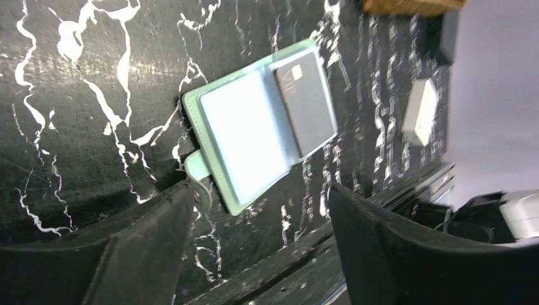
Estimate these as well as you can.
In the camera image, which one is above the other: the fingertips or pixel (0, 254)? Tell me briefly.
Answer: In the camera image, the fingertips are above pixel (0, 254).
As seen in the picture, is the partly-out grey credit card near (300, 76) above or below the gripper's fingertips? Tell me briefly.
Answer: The partly-out grey credit card near (300, 76) appears above the gripper's fingertips in the picture.
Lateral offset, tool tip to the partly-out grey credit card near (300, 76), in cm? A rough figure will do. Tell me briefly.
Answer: Something like 3 cm right.
